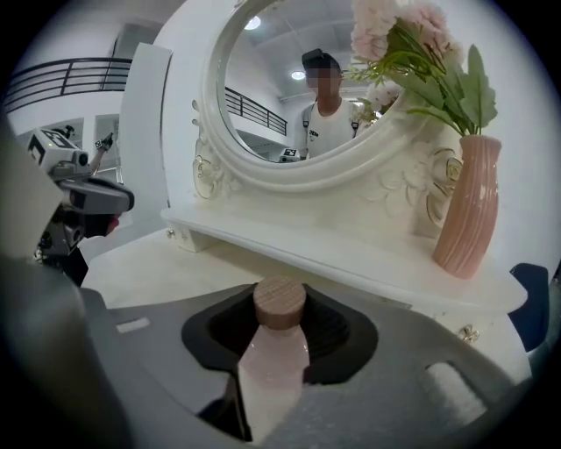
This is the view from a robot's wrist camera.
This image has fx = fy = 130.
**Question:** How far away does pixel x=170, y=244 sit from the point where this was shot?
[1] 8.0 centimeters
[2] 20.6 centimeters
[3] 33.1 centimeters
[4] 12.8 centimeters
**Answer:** [3]

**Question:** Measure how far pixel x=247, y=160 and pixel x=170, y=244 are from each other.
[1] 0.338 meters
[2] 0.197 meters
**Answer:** [1]

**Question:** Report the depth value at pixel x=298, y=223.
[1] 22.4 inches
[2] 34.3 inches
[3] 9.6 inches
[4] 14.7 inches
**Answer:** [3]

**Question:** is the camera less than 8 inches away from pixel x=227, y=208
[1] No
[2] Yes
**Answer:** [1]

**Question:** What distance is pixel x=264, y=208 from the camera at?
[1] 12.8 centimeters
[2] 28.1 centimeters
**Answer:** [2]

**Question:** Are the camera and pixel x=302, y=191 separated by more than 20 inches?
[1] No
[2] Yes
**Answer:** [1]

